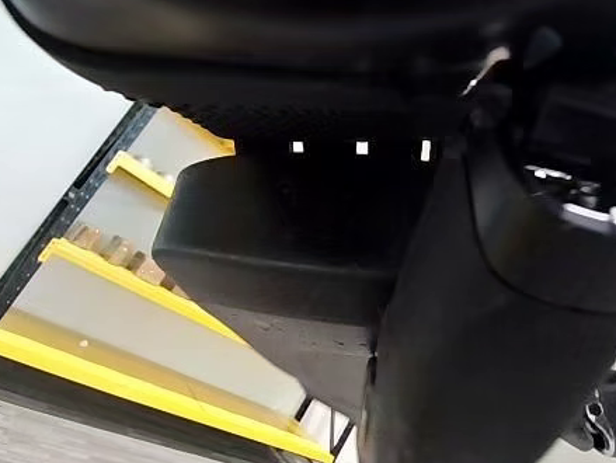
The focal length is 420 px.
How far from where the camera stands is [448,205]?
0.244ft

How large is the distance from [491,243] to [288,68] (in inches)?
1.68

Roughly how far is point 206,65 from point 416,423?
0.278ft

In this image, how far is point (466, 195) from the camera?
71mm

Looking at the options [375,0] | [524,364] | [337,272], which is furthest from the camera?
[337,272]

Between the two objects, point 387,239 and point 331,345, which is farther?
point 331,345

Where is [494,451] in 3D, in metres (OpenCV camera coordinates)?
(0.042, 0.050, 0.093)

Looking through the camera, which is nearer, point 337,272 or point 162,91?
point 162,91

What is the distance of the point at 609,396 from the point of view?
23.5 centimetres

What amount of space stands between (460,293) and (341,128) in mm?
39

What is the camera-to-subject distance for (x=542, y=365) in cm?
7.5

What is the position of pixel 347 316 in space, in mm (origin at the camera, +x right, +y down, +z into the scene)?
(9, 21, 102)

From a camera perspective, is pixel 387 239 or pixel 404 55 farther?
pixel 387 239

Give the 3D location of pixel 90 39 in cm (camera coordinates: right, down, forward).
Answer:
(-3.1, -2.8, 6.5)

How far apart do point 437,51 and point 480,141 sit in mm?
19

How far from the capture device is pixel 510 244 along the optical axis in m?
0.066

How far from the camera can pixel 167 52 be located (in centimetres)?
6.4

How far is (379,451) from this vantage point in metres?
0.112

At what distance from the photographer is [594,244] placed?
5.9 centimetres

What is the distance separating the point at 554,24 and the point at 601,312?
0.152 feet

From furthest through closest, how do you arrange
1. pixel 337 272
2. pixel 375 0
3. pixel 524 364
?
pixel 337 272
pixel 524 364
pixel 375 0

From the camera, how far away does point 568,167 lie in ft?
0.213

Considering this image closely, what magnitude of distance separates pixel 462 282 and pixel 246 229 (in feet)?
0.184
